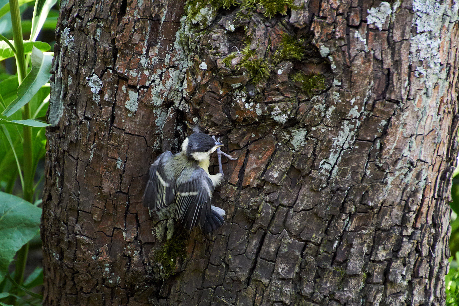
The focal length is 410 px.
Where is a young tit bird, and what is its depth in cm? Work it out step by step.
Location: (187, 183)
Edge pixels: (185, 139), (190, 228)
Span in the image = √((190 − 185)² + (228 − 139)²) = 89 px
Physical span ≈ 8.8 cm
Distance from the camera = focal length × physical span ÷ span in the image = 410 × 8.8 ÷ 89 = 40.5 cm
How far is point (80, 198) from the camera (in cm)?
39.7
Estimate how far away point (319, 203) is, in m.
0.353
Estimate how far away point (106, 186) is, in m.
0.389
